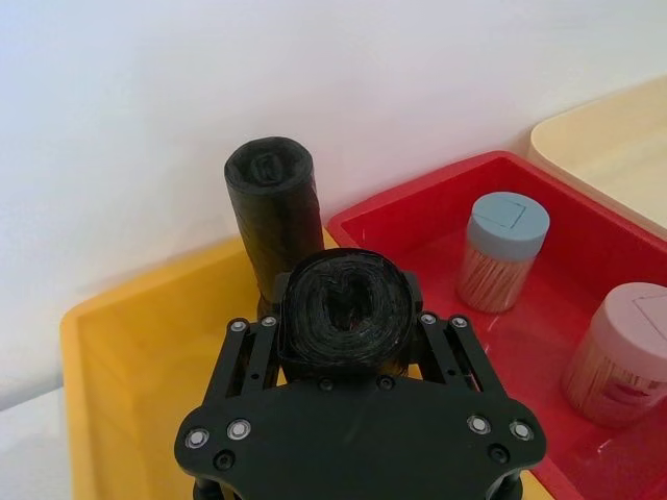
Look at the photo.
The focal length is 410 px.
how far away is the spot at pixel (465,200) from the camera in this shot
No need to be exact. About 369mm from the camera.
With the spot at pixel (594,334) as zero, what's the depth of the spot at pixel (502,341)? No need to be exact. Depth difference is 78mm.
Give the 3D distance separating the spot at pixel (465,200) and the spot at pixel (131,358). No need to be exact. Best guess: 302mm.
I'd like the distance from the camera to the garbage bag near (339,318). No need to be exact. About 150mm.
